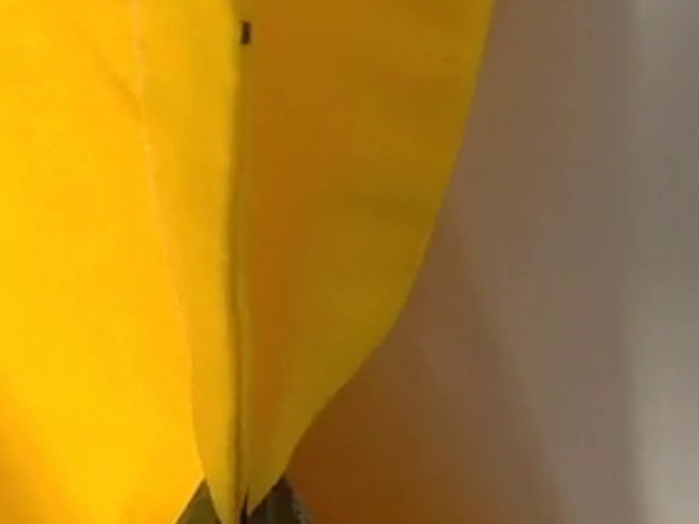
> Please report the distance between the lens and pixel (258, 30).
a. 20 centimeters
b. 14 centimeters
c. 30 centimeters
b. 14 centimeters
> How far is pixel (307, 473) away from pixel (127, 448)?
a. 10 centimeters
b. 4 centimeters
b. 4 centimeters
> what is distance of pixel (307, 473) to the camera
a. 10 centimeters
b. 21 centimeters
b. 21 centimeters
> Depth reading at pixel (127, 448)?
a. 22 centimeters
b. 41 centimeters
a. 22 centimeters
